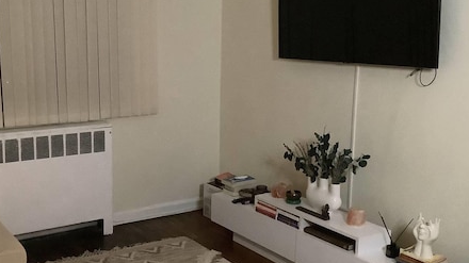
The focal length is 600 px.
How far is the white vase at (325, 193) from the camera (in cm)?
344.7
